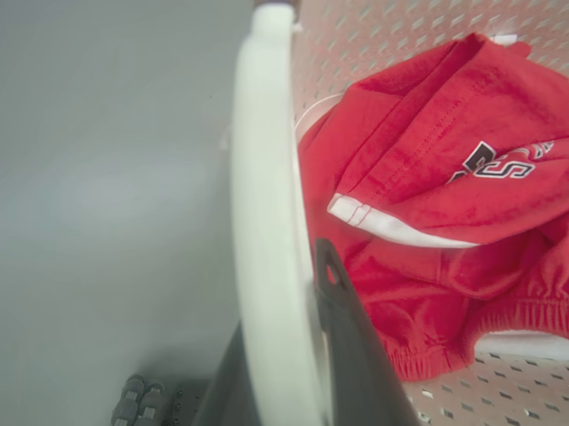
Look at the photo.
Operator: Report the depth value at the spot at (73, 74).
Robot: approximately 33.7 centimetres
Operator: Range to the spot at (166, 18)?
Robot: approximately 34.7 centimetres
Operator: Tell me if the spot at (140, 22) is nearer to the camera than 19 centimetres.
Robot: nope
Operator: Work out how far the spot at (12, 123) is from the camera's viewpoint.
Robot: approximately 33.1 centimetres
